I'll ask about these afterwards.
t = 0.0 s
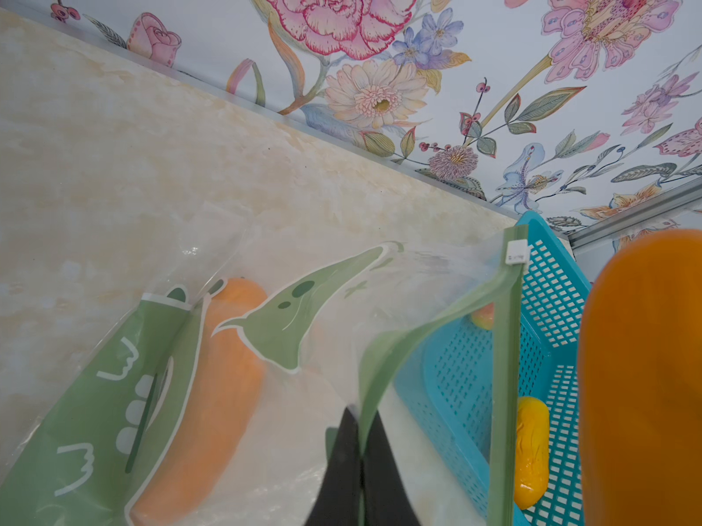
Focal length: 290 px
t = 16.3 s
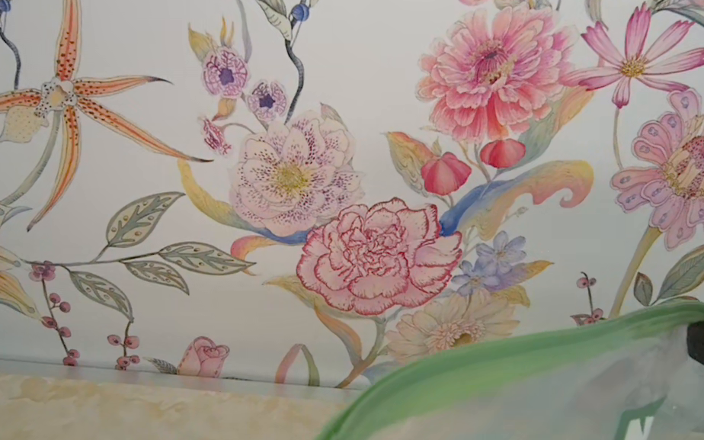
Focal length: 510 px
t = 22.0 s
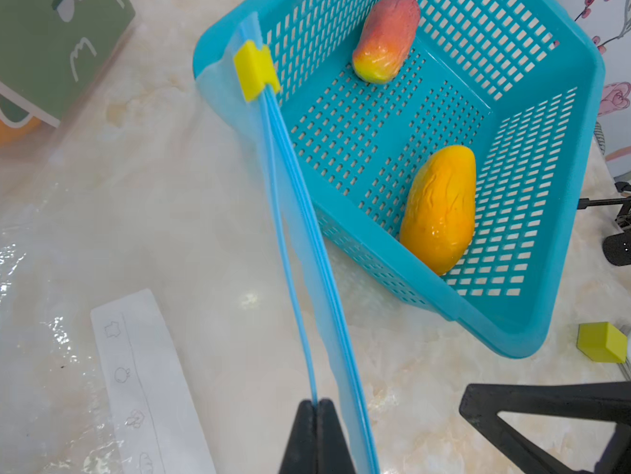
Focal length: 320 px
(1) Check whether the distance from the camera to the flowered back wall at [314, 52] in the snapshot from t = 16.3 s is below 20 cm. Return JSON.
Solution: {"result": false}
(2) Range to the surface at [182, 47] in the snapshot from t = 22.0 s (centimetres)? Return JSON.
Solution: {"result_cm": 28.4}
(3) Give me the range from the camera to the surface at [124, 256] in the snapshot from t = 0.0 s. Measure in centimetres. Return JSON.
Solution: {"result_cm": 26.3}
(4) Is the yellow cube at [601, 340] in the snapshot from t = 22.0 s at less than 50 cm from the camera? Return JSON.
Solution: {"result": true}
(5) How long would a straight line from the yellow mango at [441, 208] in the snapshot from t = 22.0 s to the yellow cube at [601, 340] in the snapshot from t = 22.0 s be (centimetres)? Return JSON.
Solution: {"result_cm": 24.9}
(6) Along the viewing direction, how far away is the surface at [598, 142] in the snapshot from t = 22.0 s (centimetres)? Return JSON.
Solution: {"result_cm": 55.8}
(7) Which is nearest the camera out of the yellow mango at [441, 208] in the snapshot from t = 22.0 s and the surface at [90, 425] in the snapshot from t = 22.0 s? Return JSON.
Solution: {"result": "surface at [90, 425] in the snapshot from t = 22.0 s"}
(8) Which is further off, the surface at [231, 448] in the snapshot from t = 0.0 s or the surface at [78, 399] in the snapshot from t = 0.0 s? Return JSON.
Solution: {"result": "surface at [231, 448] in the snapshot from t = 0.0 s"}
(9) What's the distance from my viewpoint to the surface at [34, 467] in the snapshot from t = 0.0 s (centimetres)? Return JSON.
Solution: {"result_cm": 18.5}
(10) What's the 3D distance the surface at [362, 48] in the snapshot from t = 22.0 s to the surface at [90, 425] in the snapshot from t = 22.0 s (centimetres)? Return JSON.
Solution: {"result_cm": 34.8}
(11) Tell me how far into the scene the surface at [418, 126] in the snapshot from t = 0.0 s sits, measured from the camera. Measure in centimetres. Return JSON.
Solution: {"result_cm": 44.4}
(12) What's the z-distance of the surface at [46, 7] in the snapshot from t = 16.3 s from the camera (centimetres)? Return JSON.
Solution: {"result_cm": 36.6}
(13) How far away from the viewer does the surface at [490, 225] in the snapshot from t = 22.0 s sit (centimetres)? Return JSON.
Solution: {"result_cm": 28.8}
